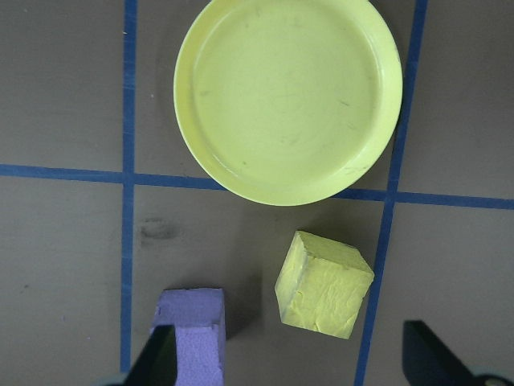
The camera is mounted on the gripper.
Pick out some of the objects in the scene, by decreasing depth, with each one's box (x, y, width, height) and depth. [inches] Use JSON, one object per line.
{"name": "yellow plate", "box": [173, 0, 229, 206], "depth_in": 12.4}
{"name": "purple block", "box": [153, 289, 73, 97], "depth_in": 12.1}
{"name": "yellow cube", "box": [275, 231, 99, 108], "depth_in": 11.5}

